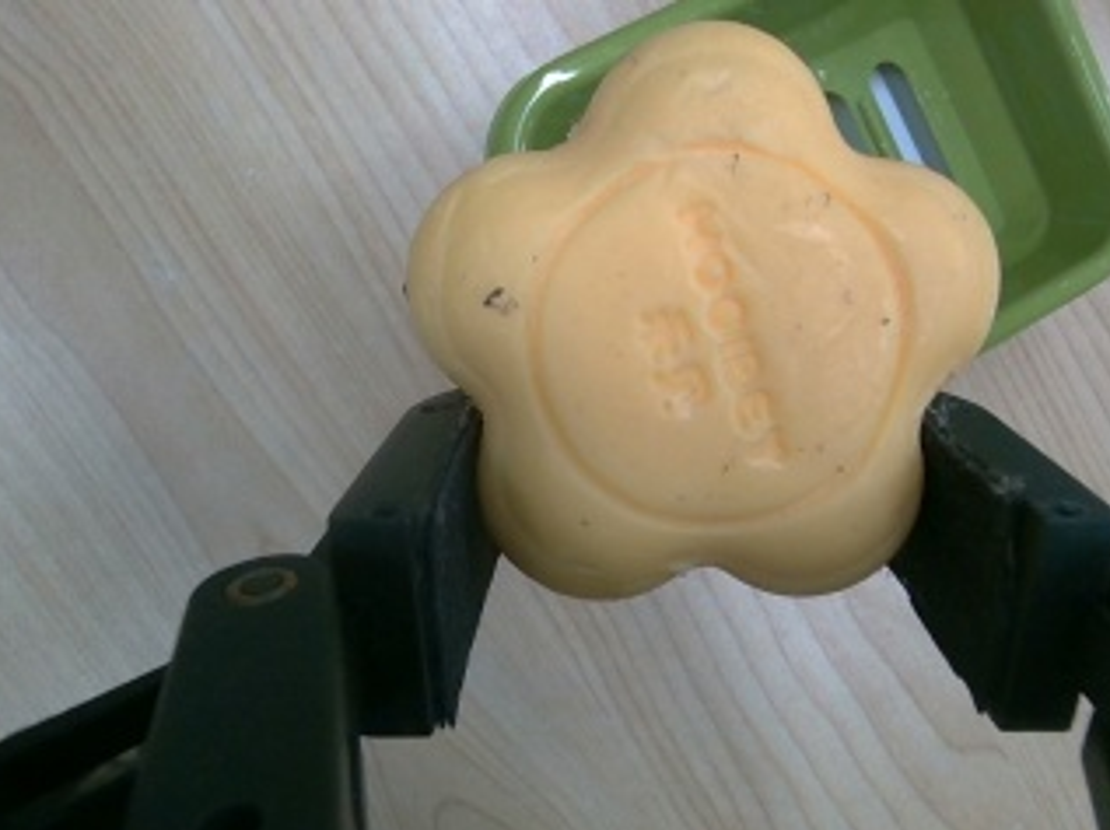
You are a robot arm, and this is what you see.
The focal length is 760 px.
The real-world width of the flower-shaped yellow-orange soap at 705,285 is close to 0.052 m.
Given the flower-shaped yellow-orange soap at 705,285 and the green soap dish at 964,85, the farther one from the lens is the green soap dish.
